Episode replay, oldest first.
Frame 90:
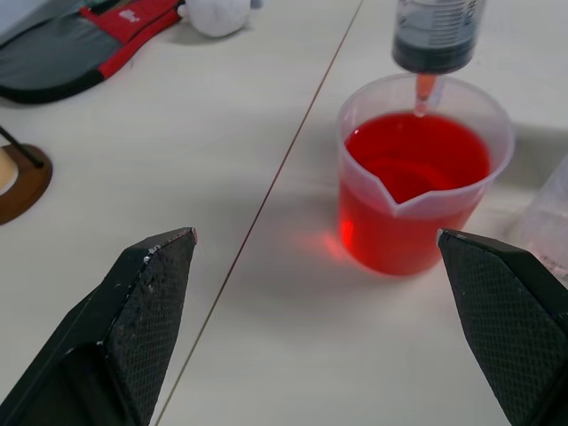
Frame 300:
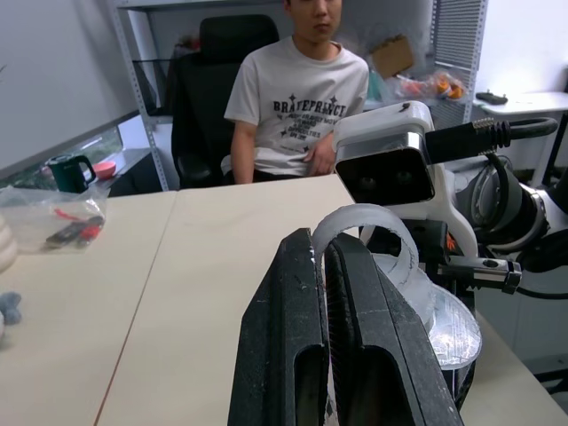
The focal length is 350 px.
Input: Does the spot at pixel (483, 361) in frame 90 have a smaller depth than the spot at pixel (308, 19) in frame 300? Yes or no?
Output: yes
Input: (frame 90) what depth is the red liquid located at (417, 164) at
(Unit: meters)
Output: 0.234 metres
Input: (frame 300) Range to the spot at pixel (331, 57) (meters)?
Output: 1.102 metres
